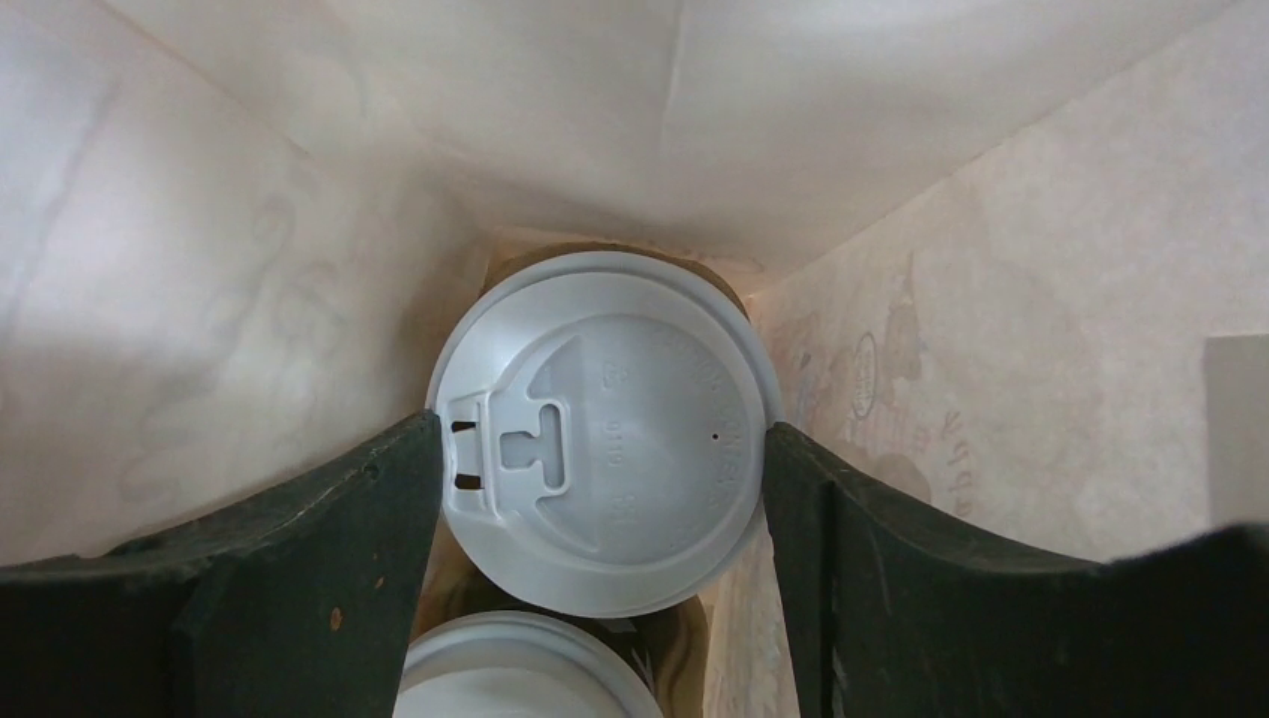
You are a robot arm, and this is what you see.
[request] Quick check: width of the white lid at (605, 374)?
(A) 7.5 cm
(B) 4.8 cm
(C) 11.9 cm
[reply] A
[request] Could you estimate how far the white lid at (605, 374) is from the camera?
(A) 31.0 cm
(B) 14.5 cm
(C) 3.2 cm
(D) 6.8 cm
[reply] B
